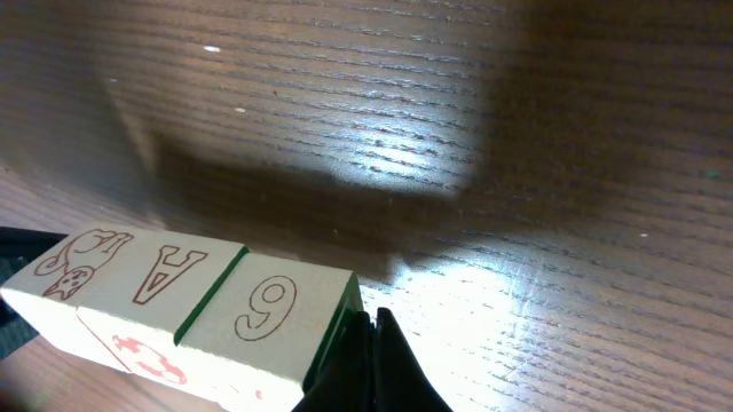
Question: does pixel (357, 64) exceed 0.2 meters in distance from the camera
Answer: no

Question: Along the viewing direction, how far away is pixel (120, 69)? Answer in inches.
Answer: 4.5 inches

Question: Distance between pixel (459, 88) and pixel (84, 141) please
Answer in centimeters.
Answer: 13.6 centimeters

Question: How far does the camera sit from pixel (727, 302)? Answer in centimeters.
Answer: 7.9 centimeters

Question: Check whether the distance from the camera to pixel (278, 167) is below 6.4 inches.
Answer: yes

